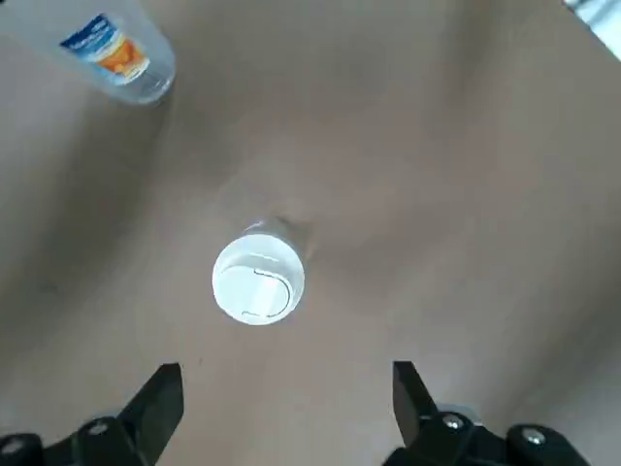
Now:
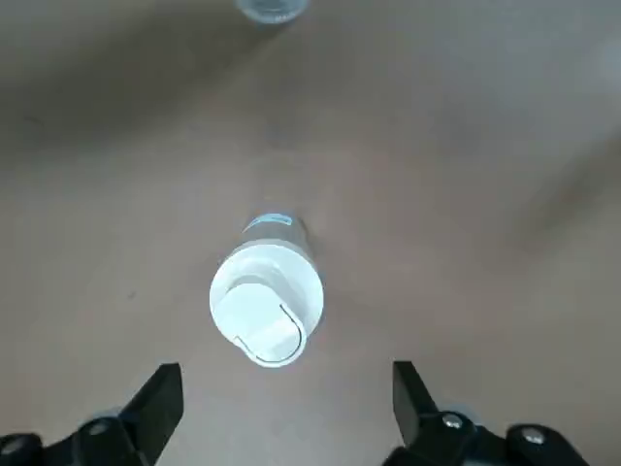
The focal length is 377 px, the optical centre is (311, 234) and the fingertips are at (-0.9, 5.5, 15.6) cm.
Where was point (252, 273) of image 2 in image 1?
[231, 264]
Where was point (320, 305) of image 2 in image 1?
[300, 260]
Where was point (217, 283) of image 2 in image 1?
[214, 279]
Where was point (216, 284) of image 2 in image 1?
[214, 280]
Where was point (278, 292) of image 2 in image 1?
[253, 265]
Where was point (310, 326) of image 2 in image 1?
[293, 276]
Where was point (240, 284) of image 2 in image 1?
[224, 271]
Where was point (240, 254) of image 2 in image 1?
[221, 256]
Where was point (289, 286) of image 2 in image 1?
[264, 259]
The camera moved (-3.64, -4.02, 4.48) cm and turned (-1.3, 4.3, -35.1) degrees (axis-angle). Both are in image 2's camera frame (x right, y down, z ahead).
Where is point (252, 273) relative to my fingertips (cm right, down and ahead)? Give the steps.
Match in image 1: (231, 264)
Lens distortion: small
Corrected for the turn = (231, 264) rotated by (1.3, -4.3, 35.1) degrees = (202, 195)
Disparity in y = 195 − 273 = -78 px
Pixels from centre = 195 − 234 = -39 px
Depth = (focal length × move down − pixels from centre × move ahead) ÷ disparity = (377 × (-4.02) − (-39) × 4.48) ÷ (-78) = (-1515.54 − (-174.72)) ÷ (-78) = -1340.82 ÷ (-78) = 17.2 cm
Right of the camera = (x − centre x) × depth ÷ focal length = (252 − 311) × 17.2 ÷ 377 = -2.7 cm
Down from the camera = (y − centre y) × depth ÷ focal length = (273 − 234) × 17.2 ÷ 377 = 1.8 cm
Offset = (right, down, depth) − fingertips = (-2.7, 1.8, 17.2) − (-0.9, 5.5, 15.6) = (-1.8, -3.7, 1.6) cm
Between the fingers? no
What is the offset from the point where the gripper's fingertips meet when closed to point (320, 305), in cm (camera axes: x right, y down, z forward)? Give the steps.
Match in image 1: (300, 260)
Lens distortion: small
Corrected for the turn = (300, 260) rotated by (1.3, -4.3, 35.1) degrees = (263, 233)
Disparity in y = 233 − 305 = -72 px
Pixels from centre = 233 − 234 = -1 px
Depth = (focal length × move down − pixels from centre × move ahead) ÷ disparity = (377 × (-4.02) − (-1) × 4.48) ÷ (-72) = (-1515.54 − (-4.48)) ÷ (-72) = -1511.06 ÷ (-72) = 21.0 cm
Right of the camera = (x − centre x) × depth ÷ focal length = (320 − 311) × 21.0 ÷ 377 = 0.5 cm
Down from the camera = (y − centre y) × depth ÷ focal length = (305 − 234) × 21.0 ÷ 377 = 4.0 cm
Offset = (right, down, depth) − fingertips = (0.5, 4.0, 21.0) − (-0.9, 5.5, 15.6) = (1.4, -1.5, 5.4) cm
Between the fingers? no
